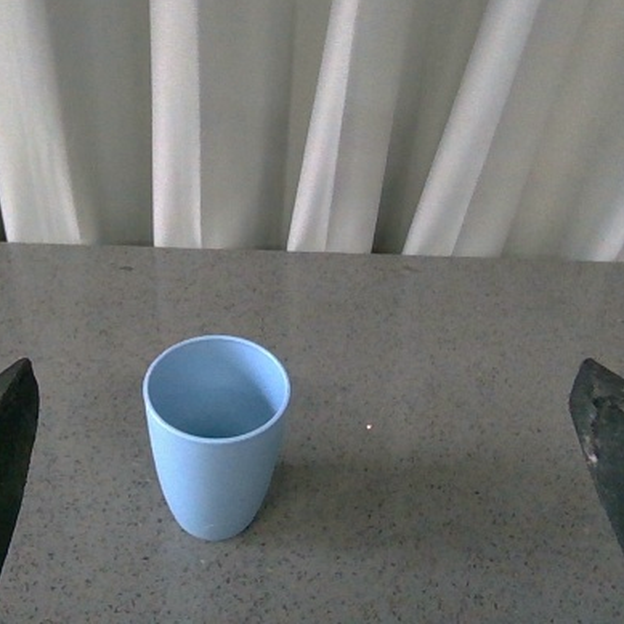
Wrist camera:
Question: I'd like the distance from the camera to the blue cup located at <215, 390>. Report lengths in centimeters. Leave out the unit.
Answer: 39.1

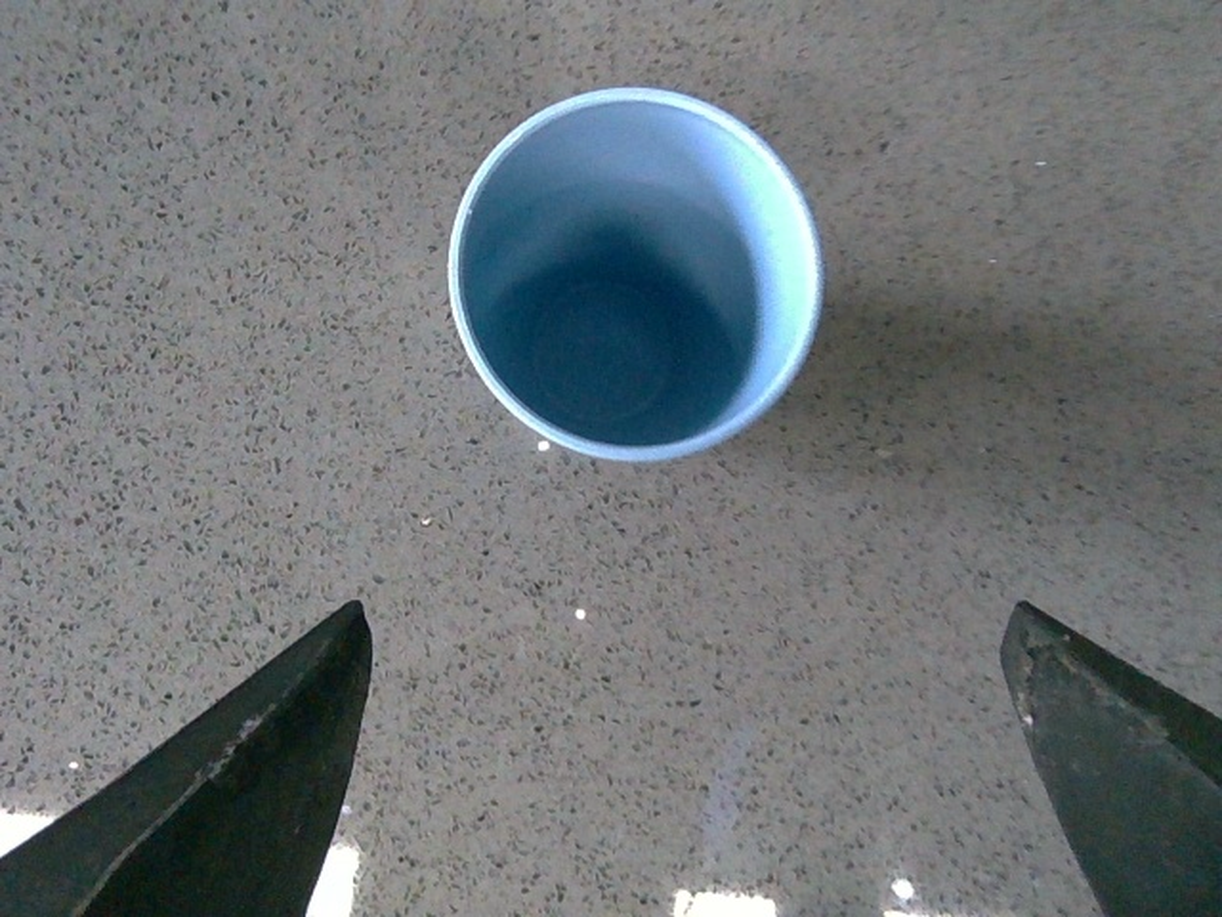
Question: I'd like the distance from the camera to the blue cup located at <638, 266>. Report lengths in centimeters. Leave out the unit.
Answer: 24.2

